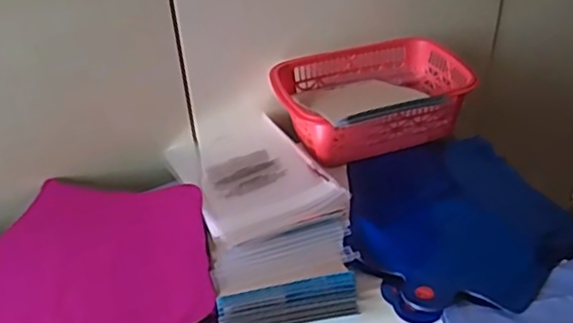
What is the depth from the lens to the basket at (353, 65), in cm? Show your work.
Opposite edges: (290, 120), (474, 72)
Physical size parallel to the image plane ~ 21.9 cm
Apparent size = sqrt((474 - 290)**2 + (120 - 72)**2) = 190 px
Focal length ~ 610 px
Depth = focal length * physical size / apparent size = 610 * 21.9 / 190 = 70.3 cm
